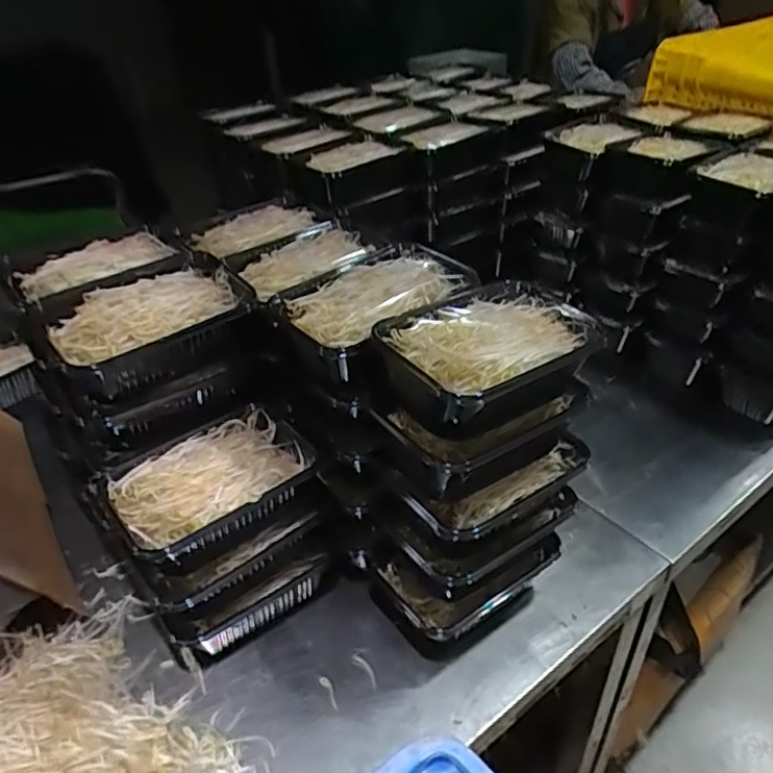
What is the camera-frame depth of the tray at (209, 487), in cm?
61.0
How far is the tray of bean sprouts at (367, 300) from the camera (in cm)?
62.9
